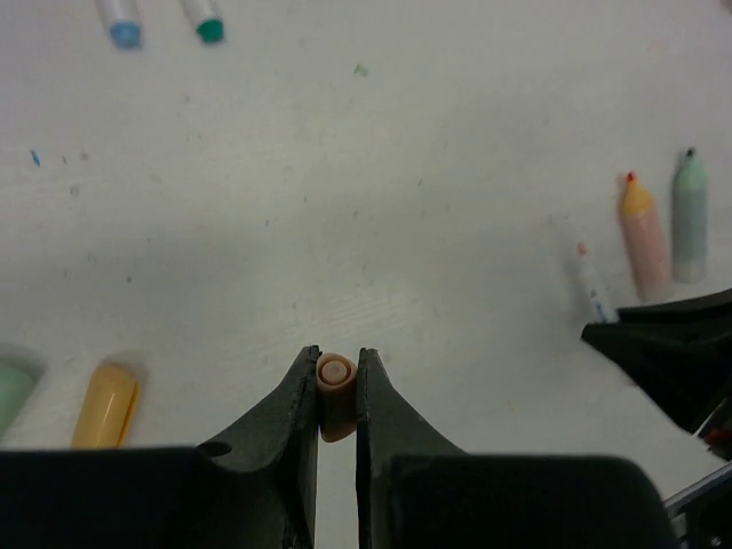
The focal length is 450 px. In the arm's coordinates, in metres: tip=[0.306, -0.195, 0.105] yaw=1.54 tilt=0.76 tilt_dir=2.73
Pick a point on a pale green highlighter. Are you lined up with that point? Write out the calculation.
Pale green highlighter: pixel (692, 180)
Where the gripper would land if it went straight down: (293, 296)
Error right in the image ≈ 0.302 m
Error up in the image ≈ 0.072 m
Image right, in the arm's axes = (cos(yaw), sin(yaw)) = (cos(1.54), sin(1.54)) = (0.031, 1.000)
Image up, in the arm's axes = (-sin(yaw), cos(yaw)) = (-1.000, 0.031)
Move = error right * image right + error up * image up = 0.302 * (0.031, 1.000) + 0.072 * (-1.000, 0.031) = (-0.063, 0.304) m
Goal = tip + move = (0.306, -0.195) + (-0.063, 0.304) = (0.243, 0.109) m
Distance to move = sqrt((-0.063)^2 + 0.304^2) = 0.310 m
Lined up (within 0.02 m)? 0.310 >= 0.02, so no
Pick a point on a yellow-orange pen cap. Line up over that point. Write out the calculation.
Yellow-orange pen cap: pixel (112, 391)
Where the gripper would land if it went straight down: (293, 296)
Error right in the image ≈ -0.086 m
Error up in the image ≈ -0.035 m
Image right, in the arm's axes = (cos(yaw), sin(yaw)) = (cos(1.54), sin(1.54)) = (0.031, 1.000)
Image up, in the arm's axes = (-sin(yaw), cos(yaw)) = (-1.000, 0.031)
Move = error right * image right + error up * image up = -0.086 * (0.031, 1.000) + (-0.035) * (-1.000, 0.031) = (0.032, -0.087) m
Goal = tip + move = (0.306, -0.195) + (0.032, -0.087) = (0.338, -0.282) m
Distance to move = sqrt(0.032^2 + (-0.087)^2) = 0.093 m
Lined up to begin with (within 0.02 m)? 0.093 >= 0.02, so no
